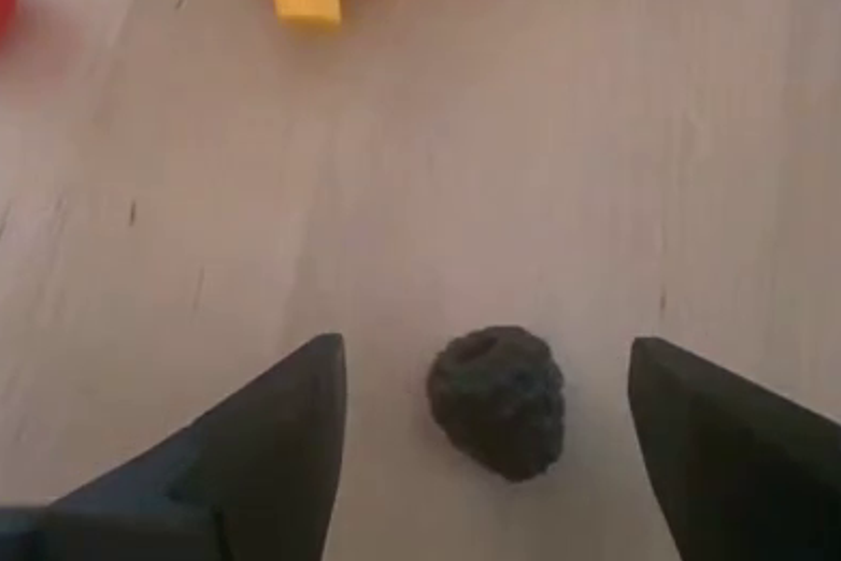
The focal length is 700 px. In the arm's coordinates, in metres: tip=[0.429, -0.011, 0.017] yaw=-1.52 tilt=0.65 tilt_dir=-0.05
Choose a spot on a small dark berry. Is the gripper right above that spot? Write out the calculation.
Small dark berry: pixel (500, 400)
Going straight down, the gripper lands at: (466, 387)
Offset right in the image ≈ 0.006 m
Offset up in the image ≈ -0.002 m
Image right, in the arm's axes = (cos(yaw), sin(yaw)) = (cos(-1.52), sin(-1.52)) = (0.051, -0.999)
Image up, in the arm's axes = (-sin(yaw), cos(yaw)) = (0.999, 0.051)
Move = offset right · image right + offset up · image up = 0.006 · (0.051, -0.999) + (-0.002) · (0.999, 0.051) = (-0.002, -0.006) m
New position = tip + move = (0.429, -0.011) + (-0.002, -0.006) = (0.427, -0.017) m
Length of the move = √((-0.002)² + (-0.006)²) = 0.006 m
Lined up (within 0.02 m)? 0.006 < 0.02, so yes
